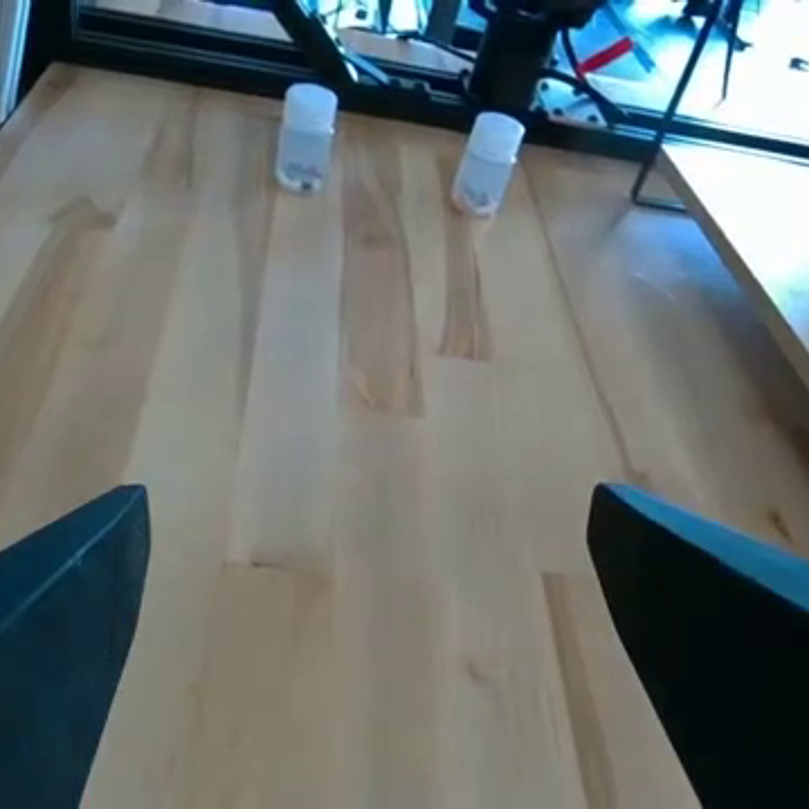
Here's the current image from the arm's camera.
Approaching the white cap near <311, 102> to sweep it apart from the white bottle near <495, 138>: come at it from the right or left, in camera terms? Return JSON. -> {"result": "right"}
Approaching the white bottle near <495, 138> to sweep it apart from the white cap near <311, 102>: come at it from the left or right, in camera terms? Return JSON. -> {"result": "left"}
